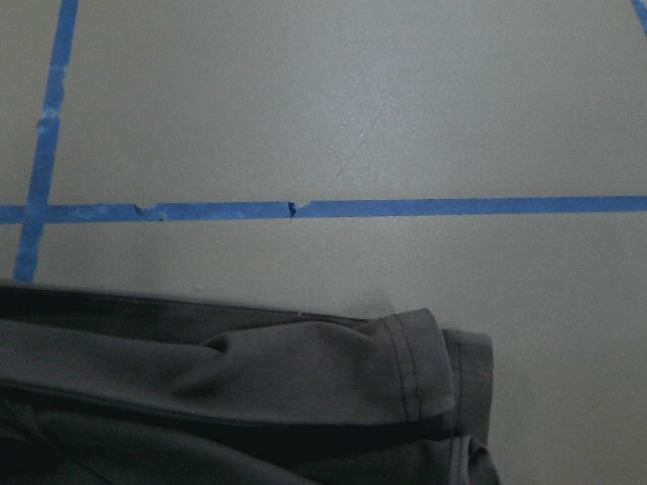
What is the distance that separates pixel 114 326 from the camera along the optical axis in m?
0.215

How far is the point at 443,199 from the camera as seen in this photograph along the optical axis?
0.865 ft

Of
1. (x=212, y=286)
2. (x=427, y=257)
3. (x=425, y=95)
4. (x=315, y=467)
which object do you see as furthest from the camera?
(x=425, y=95)

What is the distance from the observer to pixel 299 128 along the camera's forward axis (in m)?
0.271

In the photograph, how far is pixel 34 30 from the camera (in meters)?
0.275

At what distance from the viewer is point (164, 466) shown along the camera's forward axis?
184mm

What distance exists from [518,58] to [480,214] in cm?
12.7

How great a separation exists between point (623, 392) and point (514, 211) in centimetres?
10.7

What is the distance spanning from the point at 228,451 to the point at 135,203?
0.130 metres

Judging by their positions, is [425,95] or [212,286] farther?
[425,95]

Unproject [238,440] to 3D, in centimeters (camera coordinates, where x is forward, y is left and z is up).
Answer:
(19.3, 3.6, -8.2)

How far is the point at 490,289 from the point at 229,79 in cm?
19.2

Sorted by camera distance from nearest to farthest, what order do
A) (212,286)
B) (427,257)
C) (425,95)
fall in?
1. (212,286)
2. (427,257)
3. (425,95)

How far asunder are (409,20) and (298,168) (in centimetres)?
14.2

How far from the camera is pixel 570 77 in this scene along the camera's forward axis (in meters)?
0.313

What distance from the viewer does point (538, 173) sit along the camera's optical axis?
0.916 feet

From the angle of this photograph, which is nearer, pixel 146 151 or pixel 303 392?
pixel 303 392

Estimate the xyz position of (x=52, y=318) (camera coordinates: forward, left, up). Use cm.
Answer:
(21.3, 12.5, -3.6)

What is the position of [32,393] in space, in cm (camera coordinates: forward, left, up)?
(19.0, 11.9, -6.2)

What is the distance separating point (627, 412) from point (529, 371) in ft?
0.173

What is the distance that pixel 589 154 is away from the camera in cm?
29.0

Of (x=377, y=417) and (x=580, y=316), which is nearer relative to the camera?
(x=377, y=417)

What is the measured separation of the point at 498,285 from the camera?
0.248 m
